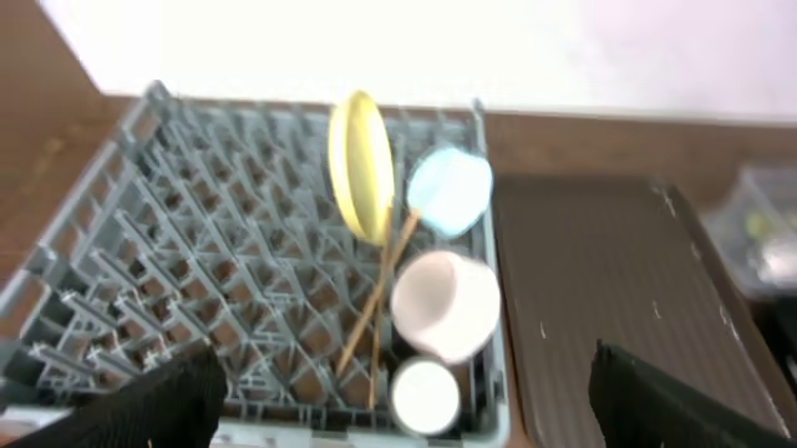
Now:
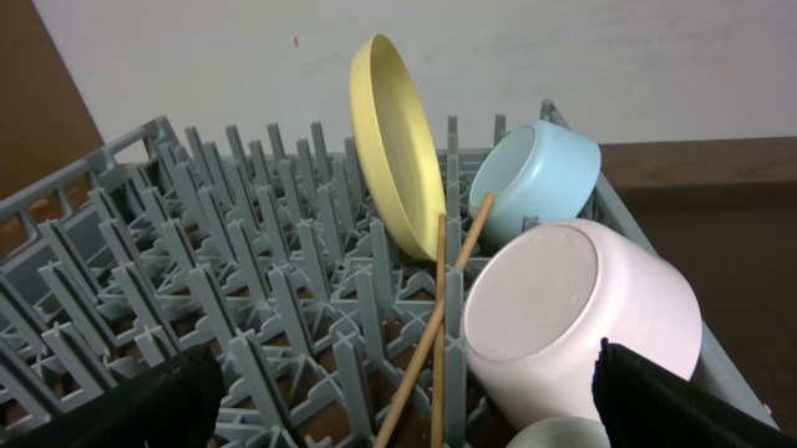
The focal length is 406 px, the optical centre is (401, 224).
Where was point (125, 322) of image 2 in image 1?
[180, 269]
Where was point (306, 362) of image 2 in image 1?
[304, 304]
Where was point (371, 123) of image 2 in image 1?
[345, 189]
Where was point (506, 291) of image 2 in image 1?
[414, 289]
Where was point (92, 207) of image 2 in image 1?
[128, 177]
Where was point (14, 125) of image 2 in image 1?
[19, 81]
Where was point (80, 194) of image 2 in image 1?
[114, 167]
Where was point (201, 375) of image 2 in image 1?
on the gripper
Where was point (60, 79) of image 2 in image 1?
[40, 23]
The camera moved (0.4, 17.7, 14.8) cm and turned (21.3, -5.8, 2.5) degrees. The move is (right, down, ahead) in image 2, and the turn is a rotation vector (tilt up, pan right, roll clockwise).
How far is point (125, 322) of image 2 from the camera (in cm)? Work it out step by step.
Same point in image 1: (180, 269)
Lens distortion: small
Without the rotation = (180, 269) rotated by (-21.3, 5.8, -2.5) degrees = (214, 440)
Disparity in y = 440 - 322 = 118 px
Pixels from centre = 440 - 224 = 216 px
Depth = (focal length × move down - pixels from centre × move ahead) / disparity = (406 × 17.7 - 216 × 14.8) / 118 = (7186.2 - 3196.8) / 118 = 3989.4 / 118 = 33.8 cm
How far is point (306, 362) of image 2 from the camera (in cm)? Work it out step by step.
Same point in image 1: (304, 304)
Lens distortion: small
Without the rotation = (304, 304) rotated by (-21.3, 5.8, -2.5) degrees = (343, 483)
Disparity in y = 483 - 362 = 121 px
Pixels from centre = 483 - 224 = 259 px
Depth = (focal length × move down - pixels from centre × move ahead) / disparity = (406 × 17.7 - 259 × 14.8) / 121 = (7186.2 - 3833.2) / 121 = 3353 / 121 = 27.7 cm
